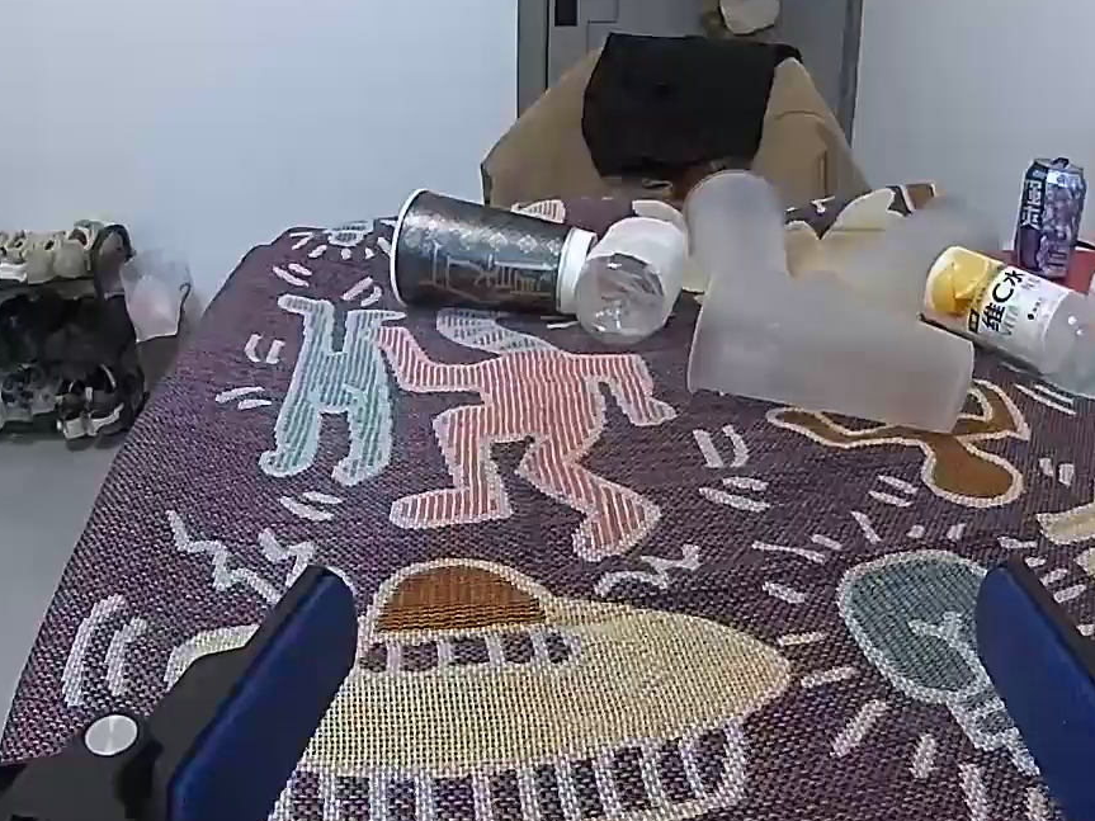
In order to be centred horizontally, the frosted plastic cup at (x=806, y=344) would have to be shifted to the left.
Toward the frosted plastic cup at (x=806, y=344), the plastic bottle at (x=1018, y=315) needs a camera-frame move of 164mm left, 21mm down and 69mm back.
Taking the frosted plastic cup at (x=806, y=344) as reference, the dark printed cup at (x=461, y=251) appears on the left side in the photo.
